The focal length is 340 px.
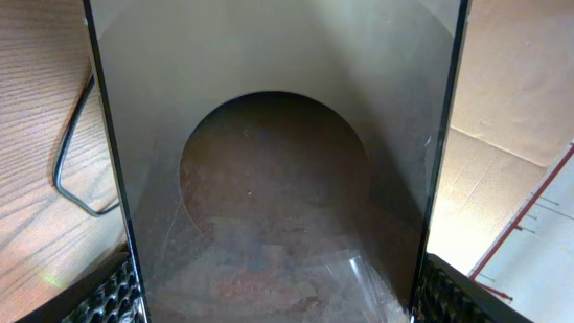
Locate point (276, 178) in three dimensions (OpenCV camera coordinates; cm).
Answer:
(-0.3, 0.4, 8.4)

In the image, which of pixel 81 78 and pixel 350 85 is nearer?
pixel 350 85

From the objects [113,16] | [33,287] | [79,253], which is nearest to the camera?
[113,16]

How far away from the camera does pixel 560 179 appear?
9.900 ft

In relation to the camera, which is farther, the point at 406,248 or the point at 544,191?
the point at 544,191

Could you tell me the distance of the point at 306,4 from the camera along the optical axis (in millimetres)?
69

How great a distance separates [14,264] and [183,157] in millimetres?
310

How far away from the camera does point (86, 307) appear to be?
6.7 cm

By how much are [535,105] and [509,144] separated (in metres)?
0.10

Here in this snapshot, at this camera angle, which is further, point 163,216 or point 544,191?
point 544,191

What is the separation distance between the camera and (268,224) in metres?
0.09

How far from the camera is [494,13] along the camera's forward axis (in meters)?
0.74

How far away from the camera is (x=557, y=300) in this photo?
9.220ft

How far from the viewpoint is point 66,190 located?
12.44 inches

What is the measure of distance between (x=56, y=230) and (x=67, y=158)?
0.09 metres

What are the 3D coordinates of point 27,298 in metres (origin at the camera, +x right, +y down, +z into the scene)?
(-0.260, 0.137, 0.331)

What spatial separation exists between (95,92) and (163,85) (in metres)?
0.27

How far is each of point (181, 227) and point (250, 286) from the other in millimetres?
26

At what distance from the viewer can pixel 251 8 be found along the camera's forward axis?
0.07 m

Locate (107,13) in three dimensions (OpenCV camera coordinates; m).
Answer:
(-0.037, -0.030, 0.067)

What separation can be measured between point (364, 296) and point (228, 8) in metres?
0.08

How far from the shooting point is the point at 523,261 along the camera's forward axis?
3.20 m

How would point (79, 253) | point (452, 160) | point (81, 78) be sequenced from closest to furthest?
point (81, 78) < point (79, 253) < point (452, 160)
